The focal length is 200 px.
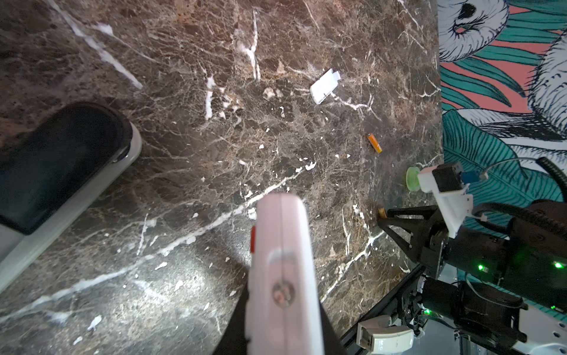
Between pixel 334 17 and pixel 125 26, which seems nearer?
pixel 125 26

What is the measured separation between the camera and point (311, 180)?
269 mm

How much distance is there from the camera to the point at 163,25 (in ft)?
0.552

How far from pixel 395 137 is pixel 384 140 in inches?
1.92

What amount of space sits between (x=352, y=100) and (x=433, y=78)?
15.65 inches

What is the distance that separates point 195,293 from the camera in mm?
181

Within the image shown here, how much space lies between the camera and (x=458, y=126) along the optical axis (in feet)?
1.998

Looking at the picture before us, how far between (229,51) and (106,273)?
0.679ft

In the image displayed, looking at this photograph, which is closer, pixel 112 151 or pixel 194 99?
pixel 112 151

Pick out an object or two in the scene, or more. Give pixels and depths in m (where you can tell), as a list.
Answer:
- remote [280,245]: 0.067 m
- green disc [412,179]

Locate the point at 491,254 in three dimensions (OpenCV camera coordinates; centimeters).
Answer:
(26.9, 9.8, 25.0)

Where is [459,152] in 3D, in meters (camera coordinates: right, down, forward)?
(0.560, -0.052, 0.612)

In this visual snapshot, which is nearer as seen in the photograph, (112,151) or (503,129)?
(112,151)

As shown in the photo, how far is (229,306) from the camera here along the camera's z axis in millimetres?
72

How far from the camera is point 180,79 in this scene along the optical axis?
0.576 feet

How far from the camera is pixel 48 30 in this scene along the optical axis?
0.129 meters

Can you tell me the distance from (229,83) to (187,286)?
0.183m

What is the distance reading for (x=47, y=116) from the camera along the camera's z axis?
129mm
